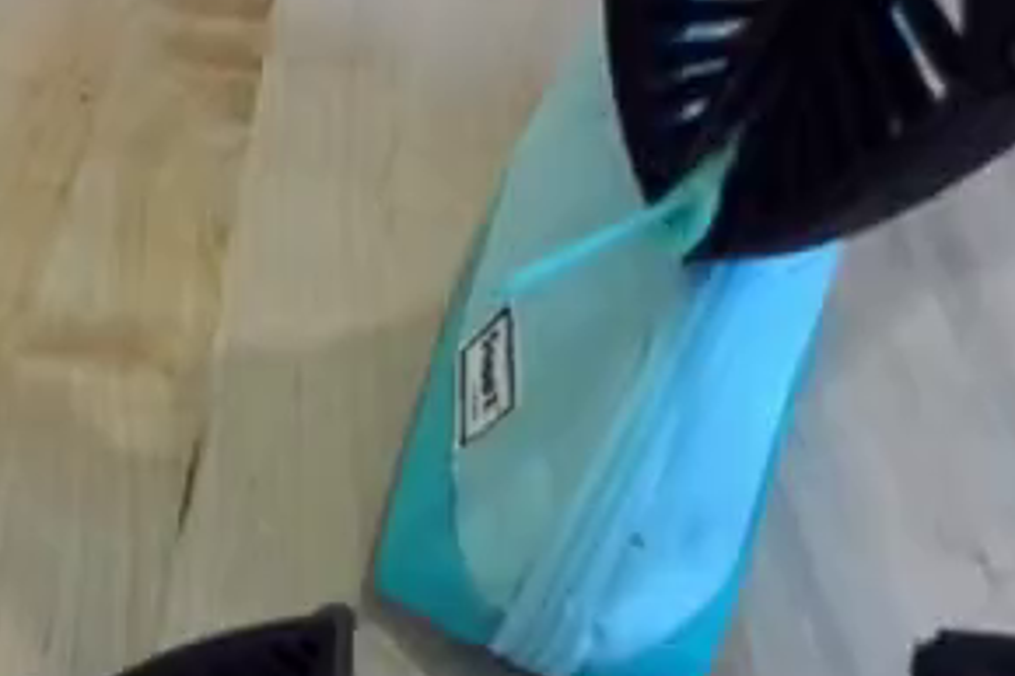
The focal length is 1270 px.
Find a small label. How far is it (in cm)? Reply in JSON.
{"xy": [488, 355], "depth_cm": 27.7}
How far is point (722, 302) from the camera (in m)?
0.228
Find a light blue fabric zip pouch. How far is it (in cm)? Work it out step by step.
Location: (621, 362)
Opposite edges: (526, 667), (673, 192)
Size in the image = sqrt((673 - 526)**2 + (667 - 192)**2) = 497 px
Physical size ~ 9.5 cm
Depth = focal length * physical size / size in the image = 1270 * 9.5 / 497 = 24.3 cm
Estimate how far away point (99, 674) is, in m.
0.259
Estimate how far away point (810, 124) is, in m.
0.189
